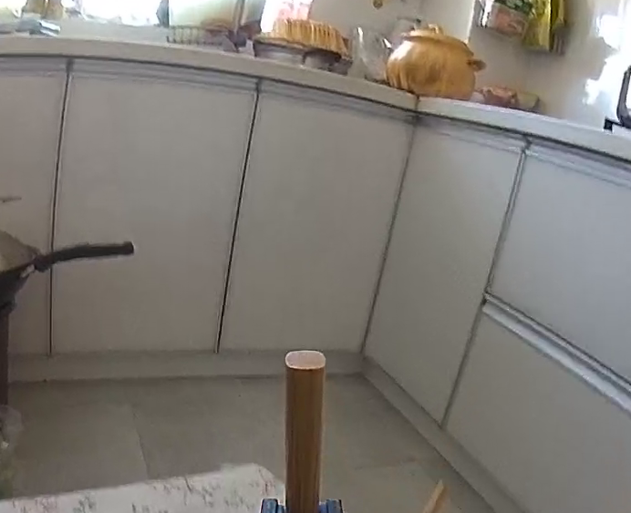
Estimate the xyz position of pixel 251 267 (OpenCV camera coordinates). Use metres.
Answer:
(-0.149, 0.024, 1.303)

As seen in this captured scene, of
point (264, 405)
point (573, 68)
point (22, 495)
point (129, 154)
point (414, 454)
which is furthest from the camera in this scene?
point (573, 68)

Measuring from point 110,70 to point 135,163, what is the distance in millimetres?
206

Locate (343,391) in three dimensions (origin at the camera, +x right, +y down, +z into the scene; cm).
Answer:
(7.4, 35.1, 143.9)

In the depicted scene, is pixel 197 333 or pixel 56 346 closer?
pixel 56 346

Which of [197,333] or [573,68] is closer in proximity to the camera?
[197,333]

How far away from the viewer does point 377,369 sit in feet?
4.84

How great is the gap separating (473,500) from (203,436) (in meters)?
0.60

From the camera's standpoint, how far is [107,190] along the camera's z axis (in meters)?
1.11

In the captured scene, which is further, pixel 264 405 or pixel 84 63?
pixel 264 405

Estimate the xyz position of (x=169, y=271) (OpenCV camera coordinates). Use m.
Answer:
(-0.324, 0.026, 1.224)

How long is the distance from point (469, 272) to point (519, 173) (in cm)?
23.9

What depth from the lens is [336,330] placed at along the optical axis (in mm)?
1459

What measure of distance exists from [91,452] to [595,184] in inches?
41.54

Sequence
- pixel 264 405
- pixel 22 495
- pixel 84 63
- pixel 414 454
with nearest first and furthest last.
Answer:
pixel 22 495 < pixel 84 63 < pixel 414 454 < pixel 264 405

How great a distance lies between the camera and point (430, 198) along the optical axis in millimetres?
1281

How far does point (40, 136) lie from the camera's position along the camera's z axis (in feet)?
3.35

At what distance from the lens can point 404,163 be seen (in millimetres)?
1378

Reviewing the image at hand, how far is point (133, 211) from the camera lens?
3.773 ft

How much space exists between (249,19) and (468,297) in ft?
3.41

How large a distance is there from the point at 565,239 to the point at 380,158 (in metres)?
0.55

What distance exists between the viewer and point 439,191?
1.26 meters

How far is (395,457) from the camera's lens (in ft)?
3.88
